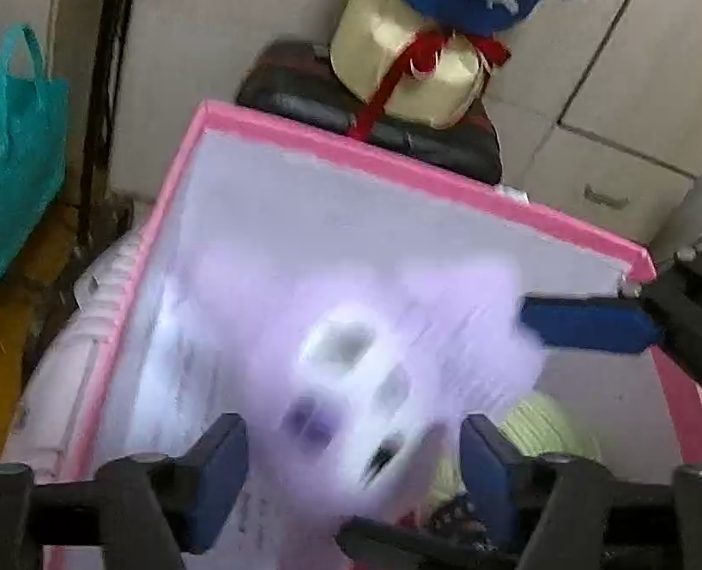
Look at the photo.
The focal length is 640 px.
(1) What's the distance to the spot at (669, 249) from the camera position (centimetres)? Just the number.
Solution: 118.4
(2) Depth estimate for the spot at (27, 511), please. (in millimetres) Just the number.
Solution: 82
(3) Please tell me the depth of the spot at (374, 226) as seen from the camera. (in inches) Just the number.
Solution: 10.8
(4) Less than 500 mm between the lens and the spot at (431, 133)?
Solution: No.
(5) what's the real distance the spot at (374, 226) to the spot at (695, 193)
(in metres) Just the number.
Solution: 1.098
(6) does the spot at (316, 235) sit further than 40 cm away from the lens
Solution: No.
